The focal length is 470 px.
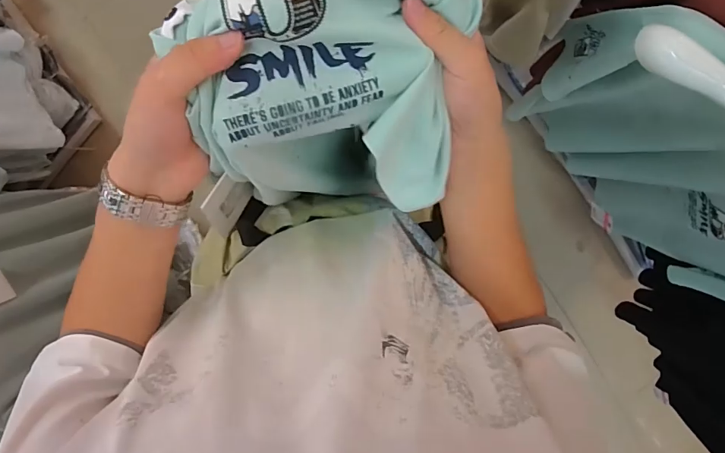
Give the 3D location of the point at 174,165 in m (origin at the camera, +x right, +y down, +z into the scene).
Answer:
(-0.113, -0.036, 0.264)

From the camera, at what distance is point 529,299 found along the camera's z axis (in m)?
0.389

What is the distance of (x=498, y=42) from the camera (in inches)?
21.07

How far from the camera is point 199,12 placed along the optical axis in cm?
22.4

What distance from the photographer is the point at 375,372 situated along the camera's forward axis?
266mm

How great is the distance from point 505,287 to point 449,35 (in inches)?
8.17

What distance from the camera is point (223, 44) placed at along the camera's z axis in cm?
21.9

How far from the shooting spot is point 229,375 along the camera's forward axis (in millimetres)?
260

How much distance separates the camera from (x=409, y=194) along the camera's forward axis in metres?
0.315

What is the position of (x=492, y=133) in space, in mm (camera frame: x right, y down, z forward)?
(86, -58, 291)

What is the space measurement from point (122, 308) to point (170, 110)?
170 millimetres

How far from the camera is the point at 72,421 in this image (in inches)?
10.19

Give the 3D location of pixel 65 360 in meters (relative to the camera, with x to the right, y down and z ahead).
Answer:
(-0.223, 0.112, 0.300)

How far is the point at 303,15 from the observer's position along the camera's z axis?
0.714 feet
